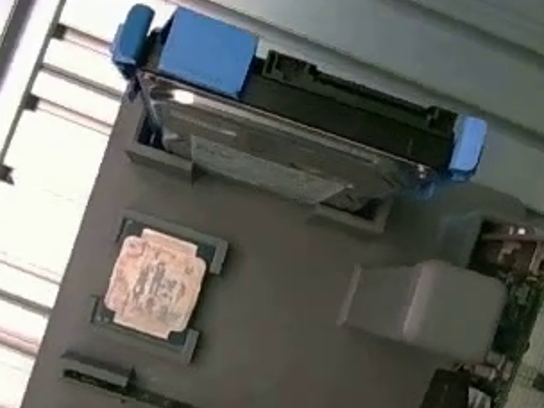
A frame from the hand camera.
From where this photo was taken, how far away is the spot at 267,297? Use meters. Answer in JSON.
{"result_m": 0.359}
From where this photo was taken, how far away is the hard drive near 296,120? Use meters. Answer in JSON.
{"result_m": 0.220}
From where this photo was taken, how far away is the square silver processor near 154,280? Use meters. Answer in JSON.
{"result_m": 0.342}
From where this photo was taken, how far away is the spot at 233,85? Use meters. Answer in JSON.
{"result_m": 0.214}
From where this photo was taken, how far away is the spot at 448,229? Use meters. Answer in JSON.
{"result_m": 0.365}
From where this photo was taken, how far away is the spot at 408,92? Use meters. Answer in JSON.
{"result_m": 0.386}
